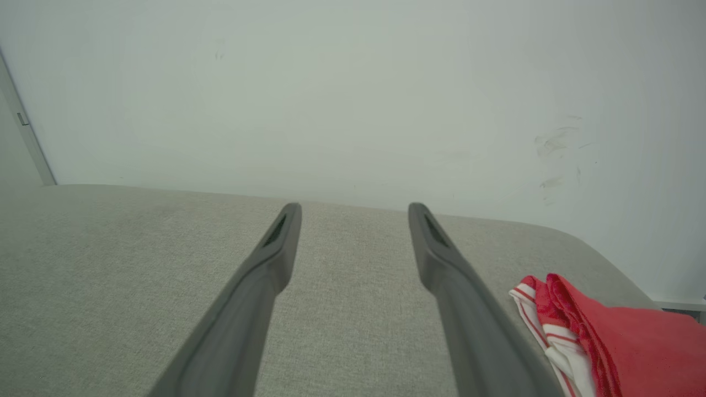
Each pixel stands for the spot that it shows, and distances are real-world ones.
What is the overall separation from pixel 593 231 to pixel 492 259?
1.520 feet

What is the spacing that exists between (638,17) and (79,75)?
4.081 ft

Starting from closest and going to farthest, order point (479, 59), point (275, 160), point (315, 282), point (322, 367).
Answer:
point (322, 367)
point (315, 282)
point (479, 59)
point (275, 160)

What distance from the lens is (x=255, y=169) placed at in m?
0.689

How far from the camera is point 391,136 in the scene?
60.3 cm

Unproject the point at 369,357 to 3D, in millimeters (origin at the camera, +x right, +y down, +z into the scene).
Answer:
(15, 137, 225)

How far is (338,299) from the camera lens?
0.906 feet

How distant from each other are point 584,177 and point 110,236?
87.2cm

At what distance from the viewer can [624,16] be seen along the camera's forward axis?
1.485ft

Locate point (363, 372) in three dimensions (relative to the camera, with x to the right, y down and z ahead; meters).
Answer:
(0.009, 0.143, 0.213)

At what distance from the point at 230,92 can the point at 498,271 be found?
0.639 meters

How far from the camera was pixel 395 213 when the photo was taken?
1.567 feet

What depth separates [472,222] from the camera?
1.511ft

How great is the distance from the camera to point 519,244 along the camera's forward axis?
0.395 metres

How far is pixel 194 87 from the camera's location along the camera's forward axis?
0.630 m

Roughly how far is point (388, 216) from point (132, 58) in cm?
71.3

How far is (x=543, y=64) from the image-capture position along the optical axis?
504 mm

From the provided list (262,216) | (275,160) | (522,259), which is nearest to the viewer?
(522,259)

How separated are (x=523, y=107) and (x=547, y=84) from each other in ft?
0.188

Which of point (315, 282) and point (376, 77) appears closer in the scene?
point (315, 282)

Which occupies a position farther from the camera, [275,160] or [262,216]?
[275,160]

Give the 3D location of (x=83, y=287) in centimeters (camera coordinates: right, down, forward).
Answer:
(-28.7, 10.0, 27.5)

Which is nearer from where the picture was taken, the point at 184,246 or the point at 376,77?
the point at 184,246
